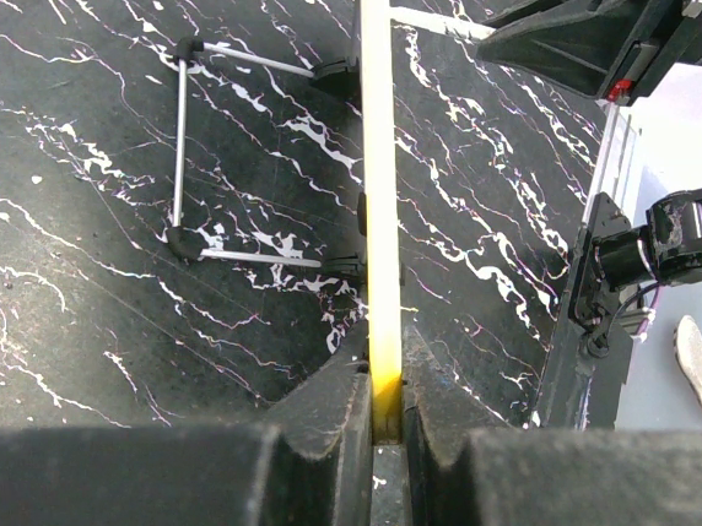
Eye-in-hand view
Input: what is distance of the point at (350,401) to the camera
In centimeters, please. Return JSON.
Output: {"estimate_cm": 8.7}
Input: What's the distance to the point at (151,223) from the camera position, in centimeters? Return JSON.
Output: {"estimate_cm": 33.1}
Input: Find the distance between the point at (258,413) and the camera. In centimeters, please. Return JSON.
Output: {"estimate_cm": 33.5}
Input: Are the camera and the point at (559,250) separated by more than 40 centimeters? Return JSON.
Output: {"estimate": true}
